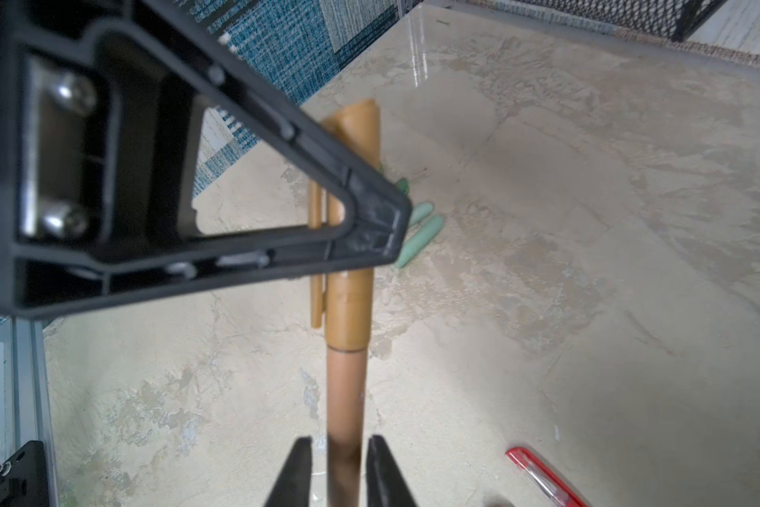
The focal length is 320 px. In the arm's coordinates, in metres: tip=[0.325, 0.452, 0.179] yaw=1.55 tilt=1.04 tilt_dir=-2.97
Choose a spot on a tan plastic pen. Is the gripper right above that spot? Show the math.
Tan plastic pen: at (349, 384)
Where the gripper would land: (337, 459)
Gap right in the image ≈ 0.008 m
Gap up in the image ≈ 0.017 m
Image right, in the arm's axes = (cos(yaw), sin(yaw)) = (cos(1.55), sin(1.55)) = (0.021, 1.000)
Image up, in the arm's axes = (-sin(yaw), cos(yaw)) = (-1.000, 0.021)
Move = gap right × image right + gap up × image up = 0.008 × (0.021, 1.000) + 0.017 × (-1.000, 0.021) = (-0.017, 0.008) m
Target = tip + move = (0.325, 0.452) + (-0.017, 0.008) = (0.308, 0.460) m
Distance to move = √((-0.017)² + 0.008²) = 0.019 m
Lined up (within 0.02 m)? 0.019 < 0.02, so yes
